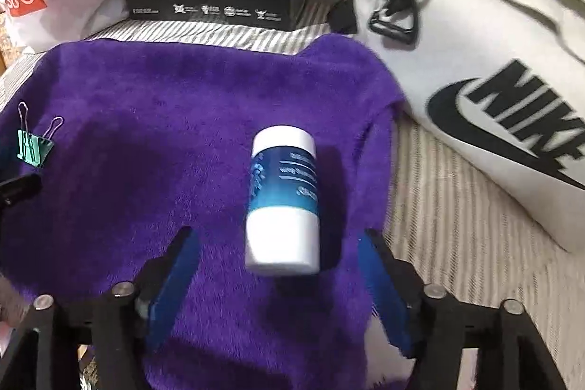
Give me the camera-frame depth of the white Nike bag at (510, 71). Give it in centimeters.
Approx. 12.1 centimeters.

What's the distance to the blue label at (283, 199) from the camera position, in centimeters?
Approx. 13.4 centimeters.

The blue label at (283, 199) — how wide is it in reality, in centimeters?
Approx. 3.3 centimeters.

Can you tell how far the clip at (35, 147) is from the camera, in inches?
Approx. 7.0 inches.

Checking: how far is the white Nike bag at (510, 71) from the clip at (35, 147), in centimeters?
Approx. 34.0 centimeters.

